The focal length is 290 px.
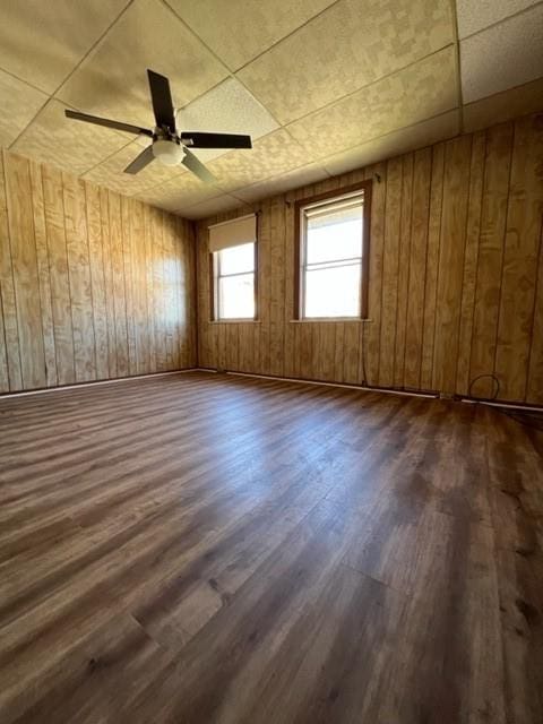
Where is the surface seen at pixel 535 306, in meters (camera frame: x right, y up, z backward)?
(2.44, 0.52, -2.67)

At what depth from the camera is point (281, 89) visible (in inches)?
92.0

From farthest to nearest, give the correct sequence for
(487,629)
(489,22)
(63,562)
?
(489,22), (63,562), (487,629)

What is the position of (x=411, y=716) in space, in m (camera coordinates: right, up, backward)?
(0.28, -0.72, -0.59)

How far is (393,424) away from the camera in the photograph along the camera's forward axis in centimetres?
235

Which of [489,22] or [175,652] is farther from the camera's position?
[489,22]

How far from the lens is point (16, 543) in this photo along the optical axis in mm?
1068

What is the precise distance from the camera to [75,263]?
378 centimetres

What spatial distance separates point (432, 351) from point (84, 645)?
3.45 metres

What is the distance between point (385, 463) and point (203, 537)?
43.4 inches

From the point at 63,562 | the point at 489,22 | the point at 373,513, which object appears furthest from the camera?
the point at 489,22

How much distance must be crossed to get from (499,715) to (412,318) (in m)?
3.18

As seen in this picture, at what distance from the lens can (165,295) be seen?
4.91 meters

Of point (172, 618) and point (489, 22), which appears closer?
point (172, 618)

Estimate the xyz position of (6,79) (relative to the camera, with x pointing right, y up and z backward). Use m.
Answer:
(-2.03, 2.16, -2.21)

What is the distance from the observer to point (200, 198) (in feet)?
14.2

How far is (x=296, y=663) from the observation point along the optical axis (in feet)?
2.24

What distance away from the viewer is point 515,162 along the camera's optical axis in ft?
8.76

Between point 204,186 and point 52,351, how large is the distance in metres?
2.93

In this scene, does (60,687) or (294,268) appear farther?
(294,268)

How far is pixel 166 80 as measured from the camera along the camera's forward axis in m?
1.83

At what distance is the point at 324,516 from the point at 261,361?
11.5ft

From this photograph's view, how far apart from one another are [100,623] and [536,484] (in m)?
1.94
